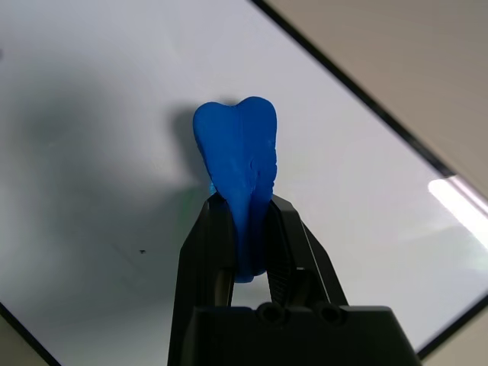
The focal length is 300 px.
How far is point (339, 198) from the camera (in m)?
0.173
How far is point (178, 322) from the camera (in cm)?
7.3
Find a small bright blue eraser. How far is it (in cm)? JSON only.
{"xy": [237, 164], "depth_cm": 11.6}
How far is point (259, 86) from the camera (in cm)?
16.7
